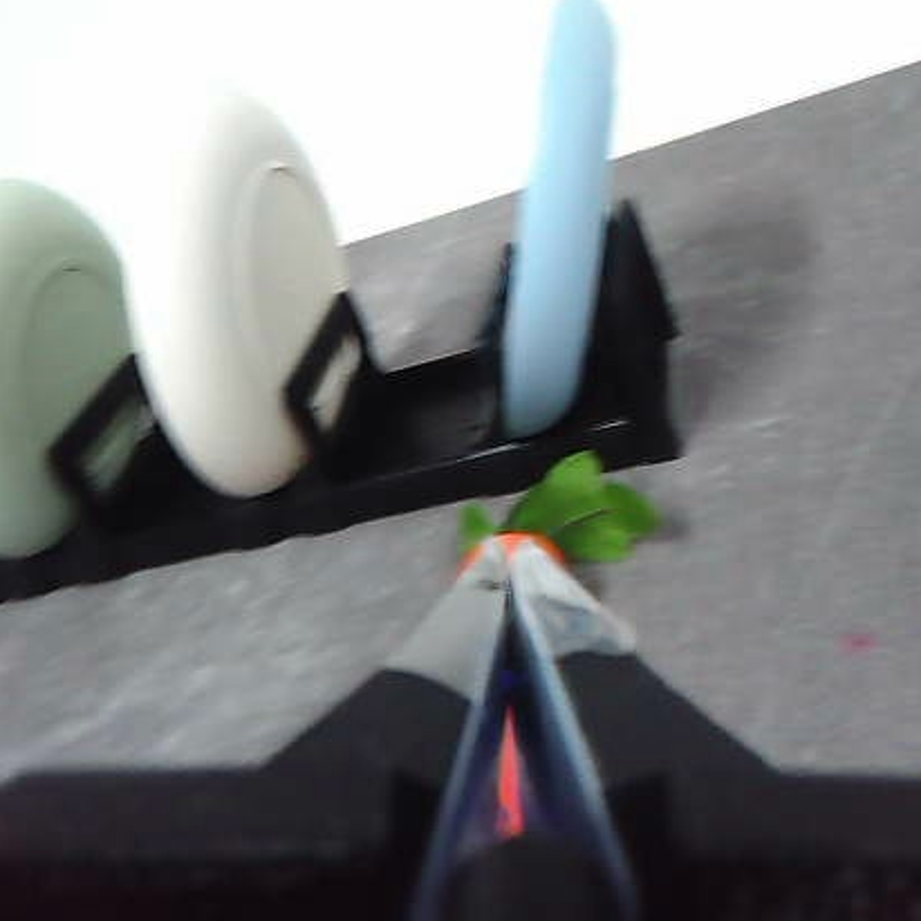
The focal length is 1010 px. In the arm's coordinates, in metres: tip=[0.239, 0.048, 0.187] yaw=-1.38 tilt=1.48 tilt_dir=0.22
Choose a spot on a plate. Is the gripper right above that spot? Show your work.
Plate: pixel (16, 332)
Spot straight below the gripper: below the image
Offset right in the image ~ -0.252 m
Offset up in the image ~ 0.324 m
Image right, in the arm's axes = (cos(yaw), sin(yaw)) = (cos(-1.38), sin(-1.38)) = (0.190, -0.982)
Image up, in the arm's axes = (-sin(yaw), cos(yaw)) = (0.982, 0.190)
Move = offset right * image right + offset up * image up = -0.252 * (0.190, -0.982) + 0.324 * (0.982, 0.190) = (0.270, 0.309) m
Target = tip + move = (0.239, 0.048) + (0.270, 0.309) = (0.509, 0.357) m
Distance to move = sqrt(0.270**2 + 0.309**2) = 0.410 m
Lined up (within 0.02 m)? 0.410 >= 0.02, so no
